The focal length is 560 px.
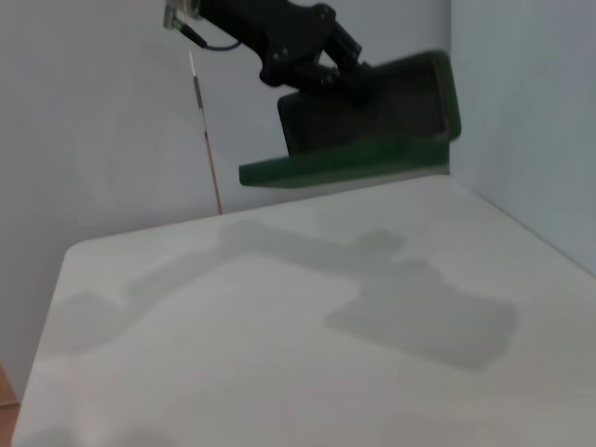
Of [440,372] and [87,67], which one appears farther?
[87,67]

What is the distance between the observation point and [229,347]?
0.54 metres

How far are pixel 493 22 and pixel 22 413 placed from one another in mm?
653

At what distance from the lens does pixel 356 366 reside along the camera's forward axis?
0.50 meters

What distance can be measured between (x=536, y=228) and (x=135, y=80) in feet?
1.83

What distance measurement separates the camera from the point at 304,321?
1.855 feet

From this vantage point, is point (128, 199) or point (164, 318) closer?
point (164, 318)

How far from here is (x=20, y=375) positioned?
0.93 m

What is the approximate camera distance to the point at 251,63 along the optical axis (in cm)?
79.5

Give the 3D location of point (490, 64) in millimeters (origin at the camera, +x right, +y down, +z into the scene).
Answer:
(233, -202, 714)

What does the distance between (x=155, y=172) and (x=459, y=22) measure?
1.564 ft

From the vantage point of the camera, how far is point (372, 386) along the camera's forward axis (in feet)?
1.57

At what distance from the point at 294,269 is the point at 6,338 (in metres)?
0.53

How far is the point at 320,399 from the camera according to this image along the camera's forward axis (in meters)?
0.47

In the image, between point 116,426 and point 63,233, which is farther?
point 63,233

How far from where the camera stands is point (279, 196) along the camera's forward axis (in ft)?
2.93

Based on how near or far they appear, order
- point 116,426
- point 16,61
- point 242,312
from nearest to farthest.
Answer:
1. point 116,426
2. point 242,312
3. point 16,61

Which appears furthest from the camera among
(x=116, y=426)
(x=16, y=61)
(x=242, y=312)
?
(x=16, y=61)

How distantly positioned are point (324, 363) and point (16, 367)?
0.65 metres

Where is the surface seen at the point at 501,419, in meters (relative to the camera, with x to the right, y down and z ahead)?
(0.152, 0.150, 0.439)

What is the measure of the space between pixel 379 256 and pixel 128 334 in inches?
11.60

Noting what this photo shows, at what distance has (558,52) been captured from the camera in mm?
587

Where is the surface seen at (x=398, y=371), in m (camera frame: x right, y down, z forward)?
(0.081, 0.127, 0.493)
